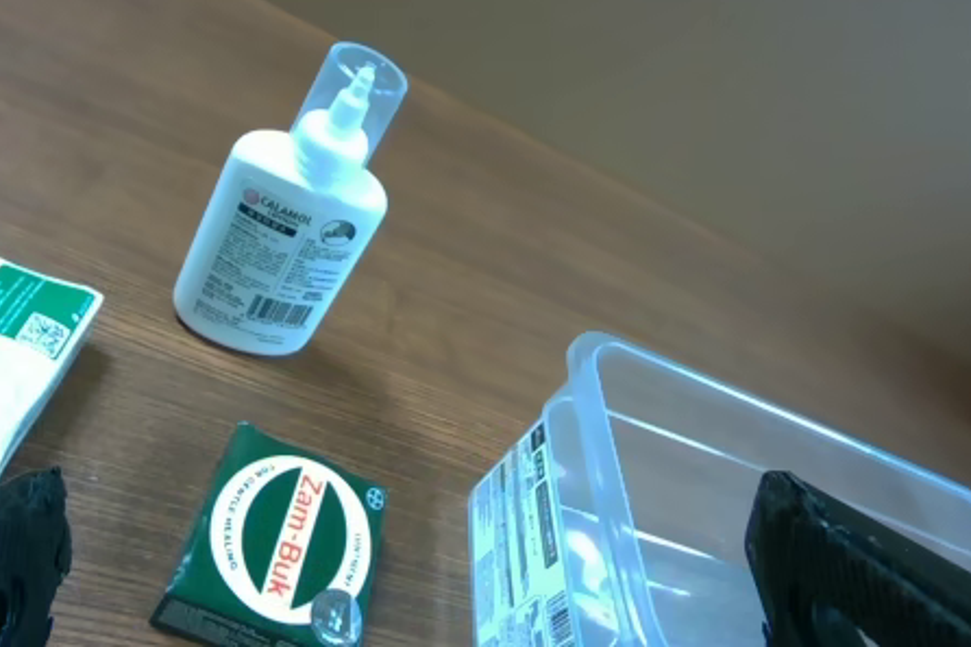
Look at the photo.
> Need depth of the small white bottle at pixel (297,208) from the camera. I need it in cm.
I'd say 25.9cm.
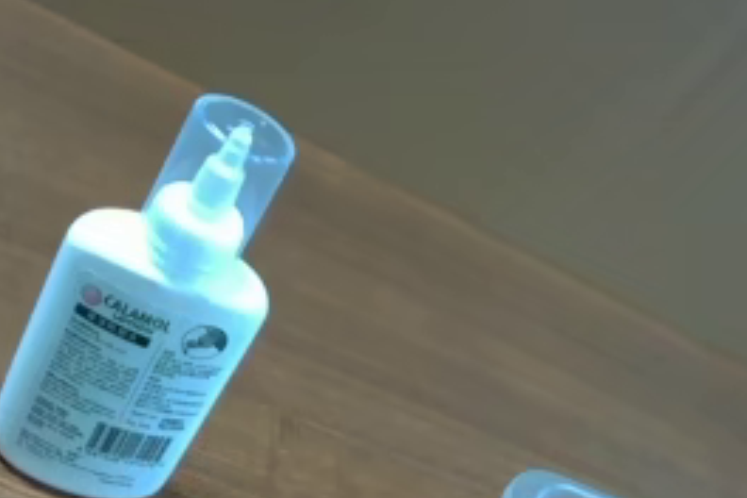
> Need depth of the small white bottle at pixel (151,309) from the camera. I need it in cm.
I'd say 25.9cm.
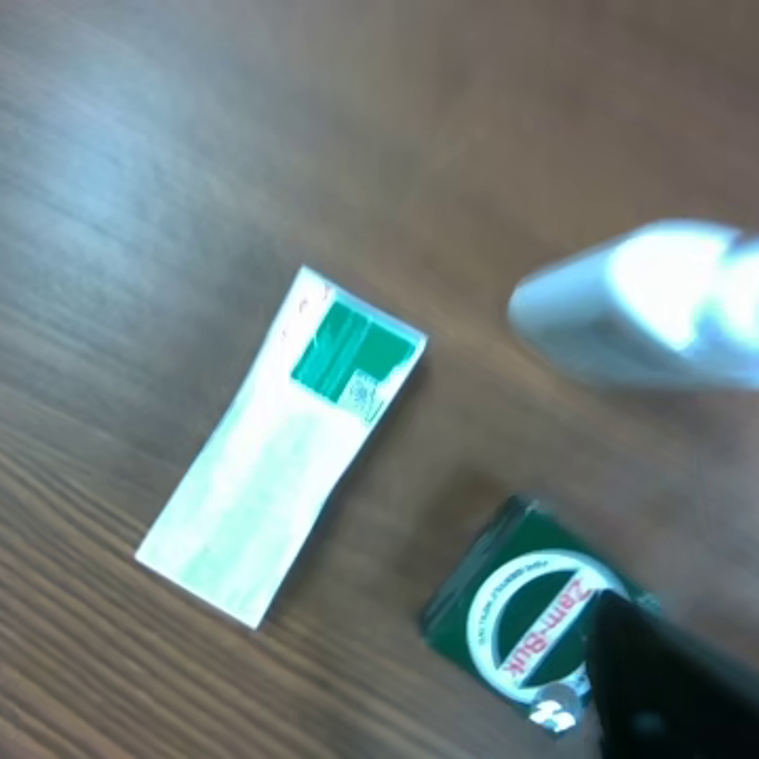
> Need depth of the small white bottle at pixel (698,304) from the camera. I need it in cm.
I'd say 16.6cm.
